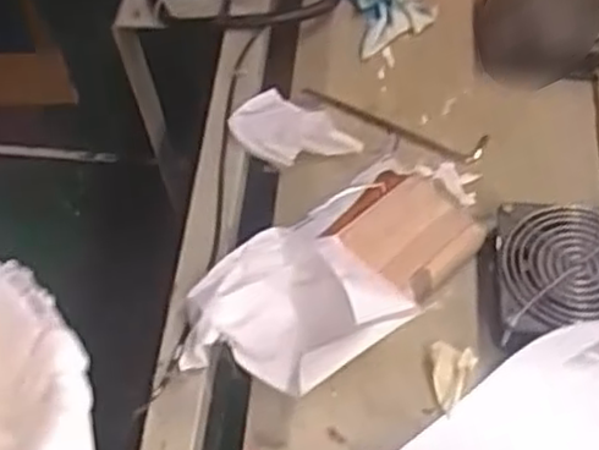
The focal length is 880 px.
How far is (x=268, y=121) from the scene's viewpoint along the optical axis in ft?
2.652

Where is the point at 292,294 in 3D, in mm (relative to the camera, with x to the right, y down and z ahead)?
(-5, 55, 696)

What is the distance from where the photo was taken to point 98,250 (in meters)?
1.961

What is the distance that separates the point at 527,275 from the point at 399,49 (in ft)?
1.000

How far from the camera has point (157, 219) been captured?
194.8 centimetres

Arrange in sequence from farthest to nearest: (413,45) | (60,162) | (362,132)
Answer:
(60,162)
(413,45)
(362,132)

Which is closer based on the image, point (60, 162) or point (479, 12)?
point (479, 12)

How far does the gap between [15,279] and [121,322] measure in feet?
5.550

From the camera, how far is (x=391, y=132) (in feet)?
2.725

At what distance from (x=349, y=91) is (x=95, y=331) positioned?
1.205 metres

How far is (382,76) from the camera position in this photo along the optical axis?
2.874 feet

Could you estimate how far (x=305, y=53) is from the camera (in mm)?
910

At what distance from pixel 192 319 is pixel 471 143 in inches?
12.27

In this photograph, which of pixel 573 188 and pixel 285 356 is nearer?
pixel 285 356

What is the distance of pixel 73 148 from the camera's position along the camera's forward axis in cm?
199.9

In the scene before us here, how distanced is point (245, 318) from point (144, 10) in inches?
18.00

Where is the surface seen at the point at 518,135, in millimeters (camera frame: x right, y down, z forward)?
(199, -82, 800)

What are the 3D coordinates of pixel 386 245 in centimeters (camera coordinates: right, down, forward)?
(7.4, 1.7, 74.9)

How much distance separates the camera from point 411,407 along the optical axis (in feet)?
2.193

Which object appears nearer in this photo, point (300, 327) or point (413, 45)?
point (300, 327)

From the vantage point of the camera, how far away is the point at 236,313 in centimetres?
67.1

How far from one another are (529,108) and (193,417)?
16.05 inches

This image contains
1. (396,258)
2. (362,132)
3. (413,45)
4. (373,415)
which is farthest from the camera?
(413,45)
